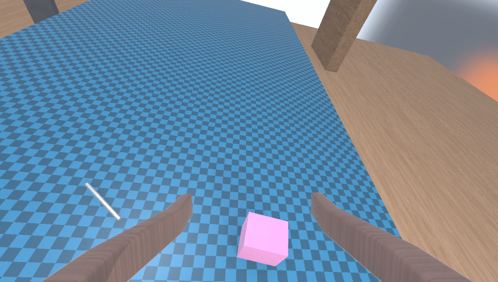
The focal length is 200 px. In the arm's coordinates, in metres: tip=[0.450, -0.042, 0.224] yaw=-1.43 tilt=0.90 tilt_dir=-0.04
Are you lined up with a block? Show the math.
Block: at (263, 239)
Where the gripper would land if lowered straight down: (226, 256)
Gap right in the picture ≈ 0.038 m
Gap up in the picture ≈ 0.008 m
Picture right, in the arm's axes = (cos(yaw), sin(yaw)) = (cos(-1.43), sin(-1.43)) = (0.140, -0.990)
Picture up, in the arm's axes = (-sin(yaw), cos(yaw)) = (0.990, 0.140)
Move = gap right × picture right + gap up × picture up = 0.038 × (0.140, -0.990) + 0.008 × (0.990, 0.140) = (0.013, -0.036) m
New position = tip + move = (0.450, -0.042) + (0.013, -0.036) = (0.463, -0.078) m
Length of the move = √(0.013² + (-0.036)²) = 0.038 m
Lined up (within 0.02 m)? 0.038 ≥ 0.02, so no
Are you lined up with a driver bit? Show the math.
Driver bit: at (103, 201)
Where the gripper would land if lowered straight down: (226, 256)
Gap right in the picture ≈ -0.176 m
Gap up in the picture ≈ 0.057 m
Picture right, in the arm's axes = (cos(yaw), sin(yaw)) = (cos(-1.43), sin(-1.43)) = (0.140, -0.990)
Picture up, in the arm's axes = (-sin(yaw), cos(yaw)) = (0.990, 0.140)
Move = gap right × picture right + gap up × picture up = -0.176 × (0.140, -0.990) + 0.057 × (0.990, 0.140) = (0.032, 0.182) m
New position = tip + move = (0.450, -0.042) + (0.032, 0.182) = (0.482, 0.140) m
Length of the move = √(0.032² + 0.182²) = 0.185 m
Lined up (within 0.02 m)? 0.185 ≥ 0.02, so no
